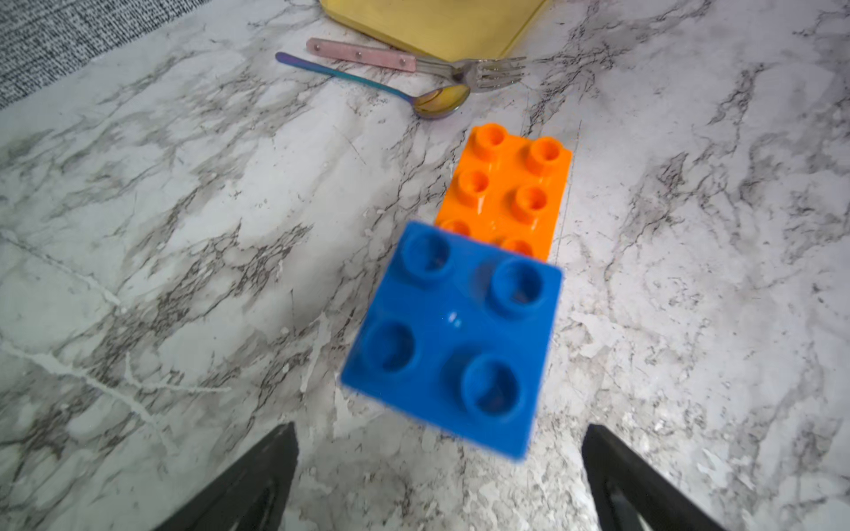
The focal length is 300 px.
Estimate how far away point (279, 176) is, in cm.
23.3
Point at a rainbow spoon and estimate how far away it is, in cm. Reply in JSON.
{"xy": [368, 82], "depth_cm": 26.4}
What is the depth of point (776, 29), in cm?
28.7
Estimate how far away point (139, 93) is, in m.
0.267
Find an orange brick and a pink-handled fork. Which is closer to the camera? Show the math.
Orange brick: at (506, 183), depth ≈ 7.9 cm
Pink-handled fork: at (363, 55), depth ≈ 27.2 cm
Compare the depths: 7.9 < 27.2
Answer: orange brick
